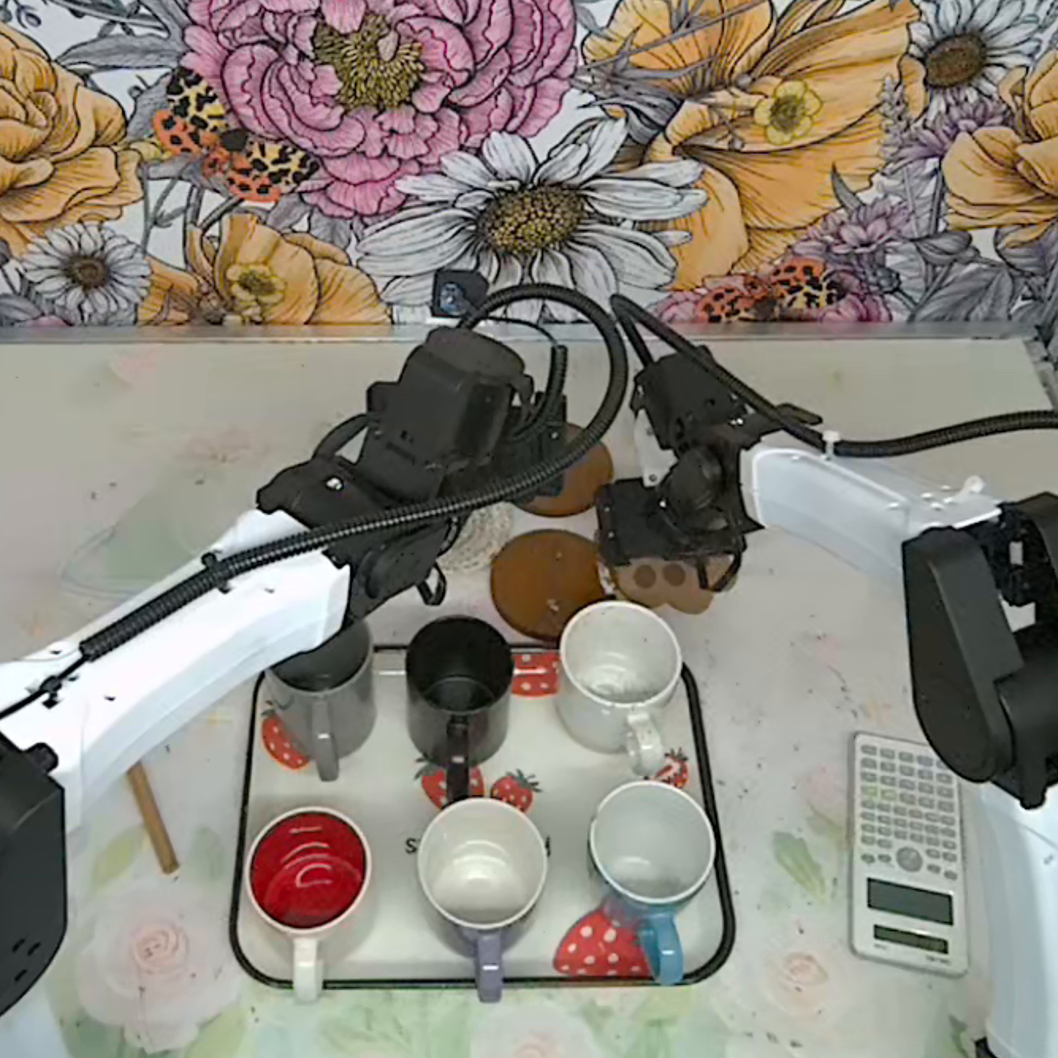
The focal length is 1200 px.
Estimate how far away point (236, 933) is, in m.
0.84
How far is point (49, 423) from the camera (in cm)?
116.7
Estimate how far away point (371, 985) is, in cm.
82.1
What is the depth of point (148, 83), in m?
1.07
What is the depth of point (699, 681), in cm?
98.1
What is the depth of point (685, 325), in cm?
130.5
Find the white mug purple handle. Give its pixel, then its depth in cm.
(480, 863), 87.8 cm
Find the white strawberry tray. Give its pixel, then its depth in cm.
(544, 852), 80.3 cm
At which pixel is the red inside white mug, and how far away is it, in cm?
(308, 870), 86.0 cm
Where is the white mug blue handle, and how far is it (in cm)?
(646, 840), 86.6 cm
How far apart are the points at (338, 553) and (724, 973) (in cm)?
46.8
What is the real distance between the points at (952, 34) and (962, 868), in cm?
68.5
